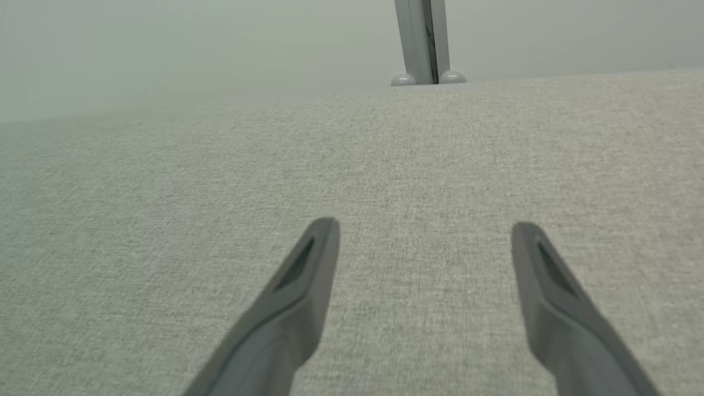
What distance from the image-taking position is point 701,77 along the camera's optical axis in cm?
26.4

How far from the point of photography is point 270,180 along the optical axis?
25.7cm

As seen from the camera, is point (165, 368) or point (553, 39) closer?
point (165, 368)

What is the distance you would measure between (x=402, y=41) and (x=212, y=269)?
490 mm

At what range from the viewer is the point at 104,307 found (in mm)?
204

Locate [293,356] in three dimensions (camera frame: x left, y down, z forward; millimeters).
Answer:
(10, 28, 81)

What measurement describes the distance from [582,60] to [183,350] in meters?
0.579

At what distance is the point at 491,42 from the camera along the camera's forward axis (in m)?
0.574

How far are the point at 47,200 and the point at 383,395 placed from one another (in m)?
0.257

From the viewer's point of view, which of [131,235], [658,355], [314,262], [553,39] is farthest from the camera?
[553,39]

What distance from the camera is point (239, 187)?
0.845 ft

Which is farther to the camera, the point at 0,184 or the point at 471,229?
the point at 0,184

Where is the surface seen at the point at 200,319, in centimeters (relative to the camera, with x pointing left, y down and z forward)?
(5.9, 4.8, 18.5)

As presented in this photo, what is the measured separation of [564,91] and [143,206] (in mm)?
274

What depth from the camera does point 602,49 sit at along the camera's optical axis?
53.2 centimetres

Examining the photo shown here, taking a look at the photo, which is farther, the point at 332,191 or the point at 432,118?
the point at 432,118

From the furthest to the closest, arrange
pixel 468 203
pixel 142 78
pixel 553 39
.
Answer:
pixel 142 78
pixel 553 39
pixel 468 203

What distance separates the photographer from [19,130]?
44.0cm

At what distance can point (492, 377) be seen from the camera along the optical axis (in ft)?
0.445

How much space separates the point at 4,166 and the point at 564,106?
0.408m

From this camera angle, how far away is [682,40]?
49.2 cm

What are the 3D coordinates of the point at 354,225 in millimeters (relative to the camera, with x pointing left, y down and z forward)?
(-1, 13, 209)
